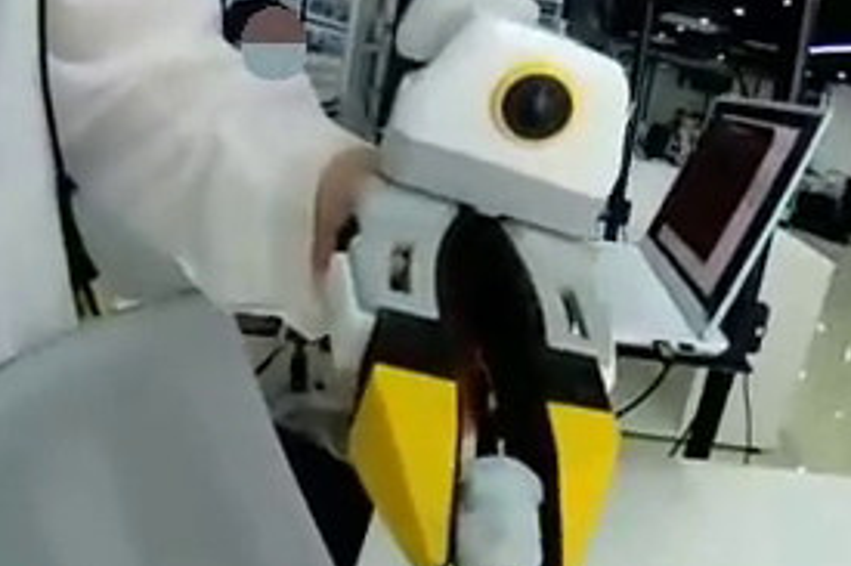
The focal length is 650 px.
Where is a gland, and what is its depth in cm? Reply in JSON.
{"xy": [496, 514], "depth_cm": 13.3}
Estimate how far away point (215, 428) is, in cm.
34.5
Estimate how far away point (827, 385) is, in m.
3.030
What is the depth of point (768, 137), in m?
0.614
